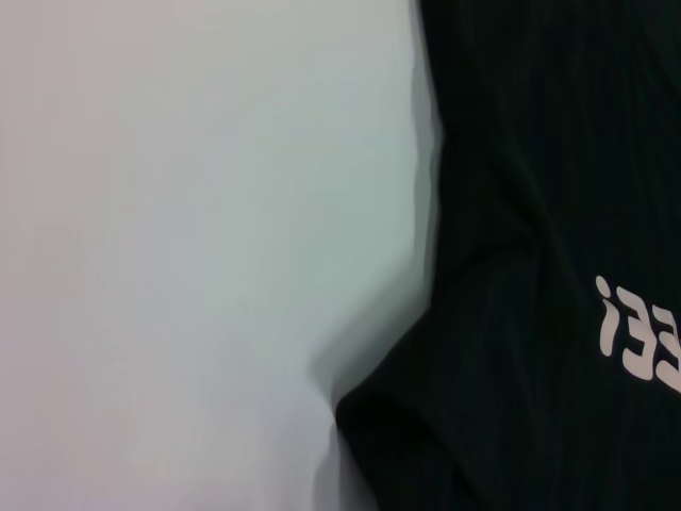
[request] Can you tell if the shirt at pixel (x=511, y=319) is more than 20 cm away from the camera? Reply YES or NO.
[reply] YES
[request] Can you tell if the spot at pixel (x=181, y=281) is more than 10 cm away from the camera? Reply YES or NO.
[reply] YES
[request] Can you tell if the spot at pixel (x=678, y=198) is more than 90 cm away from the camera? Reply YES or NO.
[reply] NO
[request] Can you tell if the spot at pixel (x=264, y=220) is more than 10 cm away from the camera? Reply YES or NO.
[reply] YES
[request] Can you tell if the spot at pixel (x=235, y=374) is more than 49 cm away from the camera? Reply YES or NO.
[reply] NO
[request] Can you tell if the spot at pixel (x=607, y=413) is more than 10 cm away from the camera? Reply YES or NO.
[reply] YES
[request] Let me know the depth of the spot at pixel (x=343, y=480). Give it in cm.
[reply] 22.0 cm
